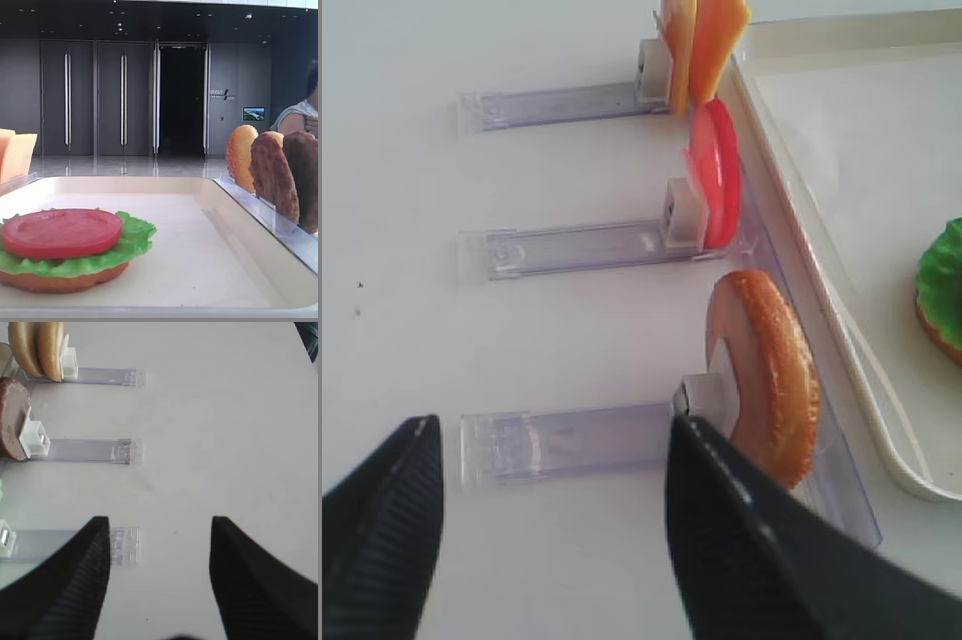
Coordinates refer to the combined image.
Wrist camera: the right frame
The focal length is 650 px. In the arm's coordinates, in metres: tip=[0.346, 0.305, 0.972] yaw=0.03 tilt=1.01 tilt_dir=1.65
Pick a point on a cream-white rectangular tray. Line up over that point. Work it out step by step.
Cream-white rectangular tray: at (817, 252)
Spot straight below the gripper: (592, 632)
Gap right in the image ~ 0.144 m
Gap up in the image ~ 0.200 m
Image right, in the arm's axes = (cos(yaw), sin(yaw)) = (cos(0.03), sin(0.03)) = (1.000, 0.030)
Image up, in the arm's axes = (-sin(yaw), cos(yaw)) = (-0.030, 1.000)
Move = gap right * image right + gap up * image up = 0.144 * (1.000, 0.030) + 0.200 * (-0.030, 1.000) = (0.138, 0.204) m
Goal = tip + move = (0.346, 0.305) + (0.138, 0.204) = (0.484, 0.509) m
Distance to move = sqrt(0.138**2 + 0.204**2) = 0.246 m
Lined up to begin with (within 0.02 m)? 0.246 >= 0.02, so no
